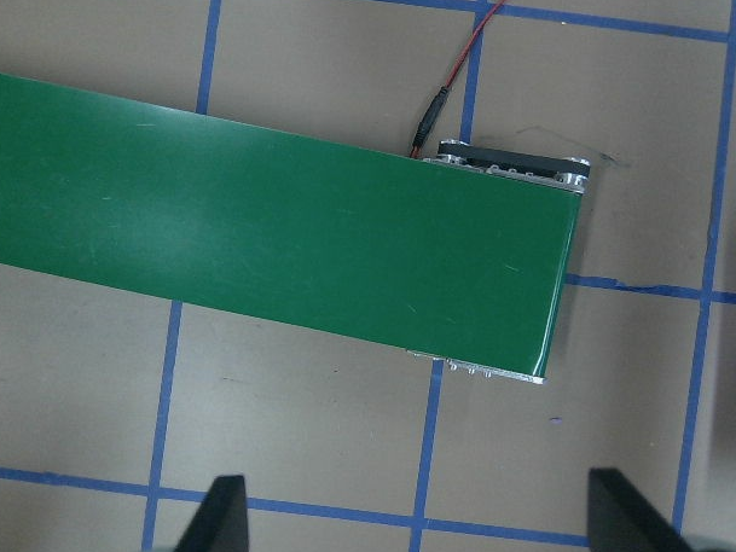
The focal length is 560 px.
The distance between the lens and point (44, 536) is 522 millimetres.
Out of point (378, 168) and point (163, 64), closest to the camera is point (378, 168).
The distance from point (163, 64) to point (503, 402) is 443 millimetres.
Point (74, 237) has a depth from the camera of 451 millimetres.
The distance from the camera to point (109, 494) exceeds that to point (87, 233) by 71 millimetres.
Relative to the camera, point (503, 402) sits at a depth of 517 millimetres.
